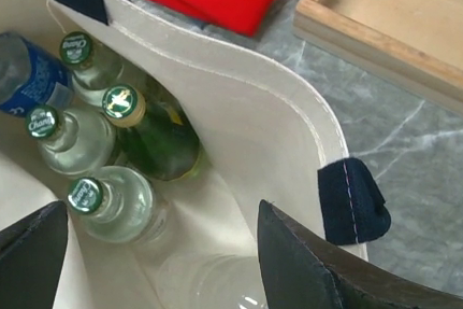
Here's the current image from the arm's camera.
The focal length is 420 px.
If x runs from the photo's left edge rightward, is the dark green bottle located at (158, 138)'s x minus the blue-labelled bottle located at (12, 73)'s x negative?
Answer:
no
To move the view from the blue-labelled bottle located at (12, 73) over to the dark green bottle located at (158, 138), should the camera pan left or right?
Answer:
right
